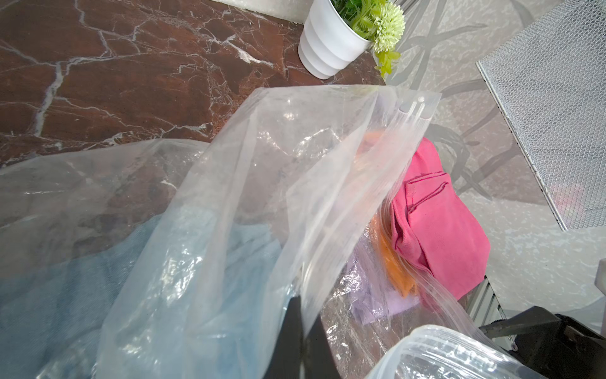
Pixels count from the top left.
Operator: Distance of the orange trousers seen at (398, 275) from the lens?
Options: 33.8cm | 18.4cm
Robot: 33.8cm
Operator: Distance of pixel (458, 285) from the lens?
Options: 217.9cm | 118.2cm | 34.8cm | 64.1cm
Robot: 34.8cm
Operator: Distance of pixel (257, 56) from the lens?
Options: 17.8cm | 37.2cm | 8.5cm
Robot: 37.2cm
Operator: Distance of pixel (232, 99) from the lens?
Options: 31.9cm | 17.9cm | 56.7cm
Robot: 31.9cm
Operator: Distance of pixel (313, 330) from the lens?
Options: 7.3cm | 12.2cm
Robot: 7.3cm
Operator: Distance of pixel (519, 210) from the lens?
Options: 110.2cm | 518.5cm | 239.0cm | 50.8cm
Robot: 50.8cm
